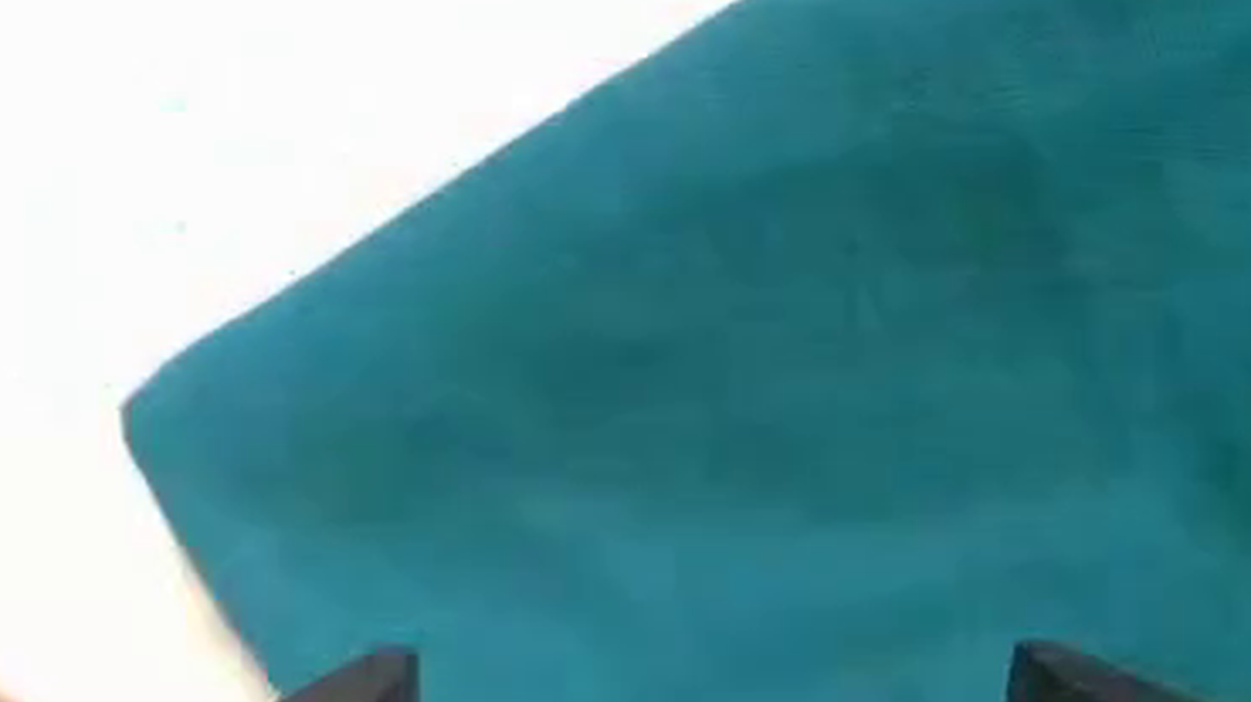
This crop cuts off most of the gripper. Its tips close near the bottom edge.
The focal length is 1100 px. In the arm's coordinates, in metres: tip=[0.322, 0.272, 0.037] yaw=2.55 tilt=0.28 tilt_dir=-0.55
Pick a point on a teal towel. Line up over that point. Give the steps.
Teal towel: at (961, 337)
Spot straight below the gripper: (793, 520)
Gap right in the picture ≈ 0.020 m
Gap up in the picture ≈ 0.028 m
Picture right, in the arm's axes = (cos(yaw), sin(yaw)) = (cos(2.55), sin(2.55)) = (-0.830, 0.558)
Picture up, in the arm's axes = (-sin(yaw), cos(yaw)) = (-0.558, -0.830)
Move = gap right * picture right + gap up * picture up = 0.020 * (-0.830, 0.558) + 0.028 * (-0.558, -0.830) = (-0.032, -0.012) m
Goal = tip + move = (0.322, 0.272) + (-0.032, -0.012) = (0.290, 0.260) m
Length of the move = sqrt((-0.032)^2 + (-0.012)^2) = 0.034 m
Lined up already (within 0.02 m)? 0.034 >= 0.02, so no
